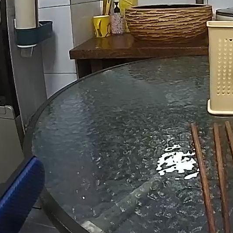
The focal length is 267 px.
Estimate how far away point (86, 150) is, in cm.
37.2
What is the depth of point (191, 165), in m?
0.330
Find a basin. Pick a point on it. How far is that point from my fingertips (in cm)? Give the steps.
Where the fingertips would meet: at (152, 148), depth ≈ 13.1 cm
Basin: at (170, 23), depth ≈ 102.3 cm
Forward = object depth − fingertip depth = 102.3 − 13.1 = 89.2 cm
Right of the fingertips ≈ 6.9 cm
Down from the fingertips ≈ -25.2 cm
Straight-line distance = √(forward² + right² + down²) = √(89.2² + 6.9² + (-25.2)²) = 92.9 cm
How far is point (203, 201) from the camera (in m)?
0.264
